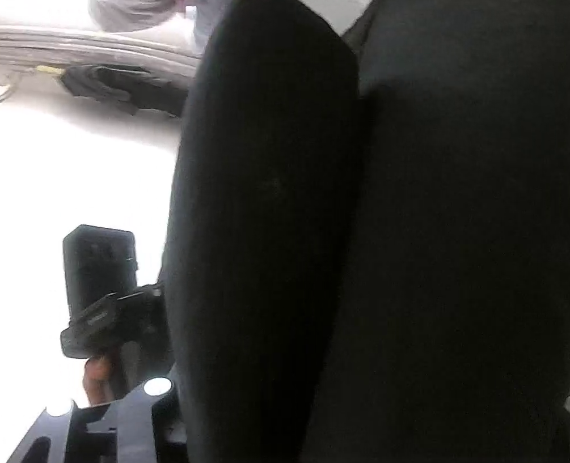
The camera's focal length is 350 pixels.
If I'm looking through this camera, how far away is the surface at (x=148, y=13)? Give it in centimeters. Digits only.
57.0

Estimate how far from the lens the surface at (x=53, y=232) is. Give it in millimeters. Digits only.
1165

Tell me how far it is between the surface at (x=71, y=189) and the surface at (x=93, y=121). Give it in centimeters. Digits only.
46.5

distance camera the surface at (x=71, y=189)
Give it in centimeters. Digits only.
133.8

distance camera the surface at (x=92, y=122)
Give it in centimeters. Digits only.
158.4

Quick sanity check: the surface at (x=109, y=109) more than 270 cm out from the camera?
no

